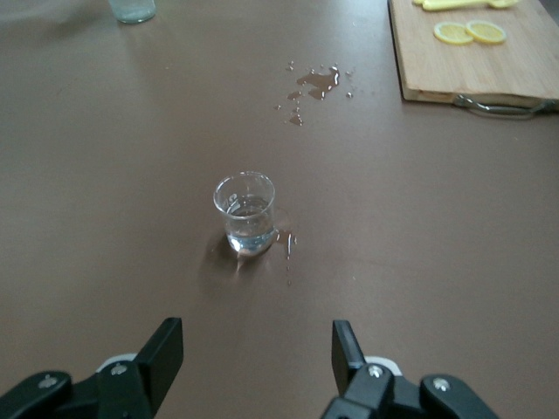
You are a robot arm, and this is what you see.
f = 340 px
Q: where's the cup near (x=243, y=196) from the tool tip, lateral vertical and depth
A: 24 mm to the left, 54 mm up, 169 mm forward.
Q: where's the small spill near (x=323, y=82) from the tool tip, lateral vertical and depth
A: 71 mm to the right, 199 mm up, 319 mm forward.
